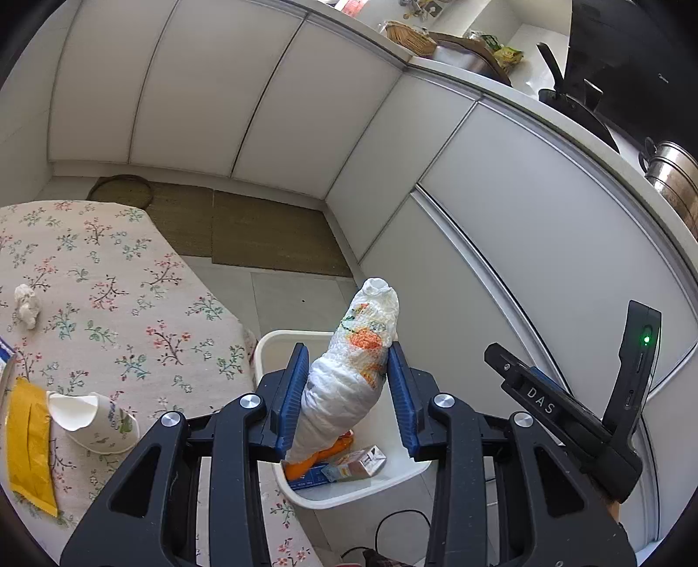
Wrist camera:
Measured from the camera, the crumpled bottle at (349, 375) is 10.2 cm away.
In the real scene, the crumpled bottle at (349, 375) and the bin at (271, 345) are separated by 24.2 cm, point to point.
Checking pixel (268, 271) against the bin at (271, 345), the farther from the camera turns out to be pixel (268, 271).
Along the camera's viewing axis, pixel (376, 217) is 80.7 cm out.
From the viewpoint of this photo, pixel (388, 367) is 11.0 cm away.
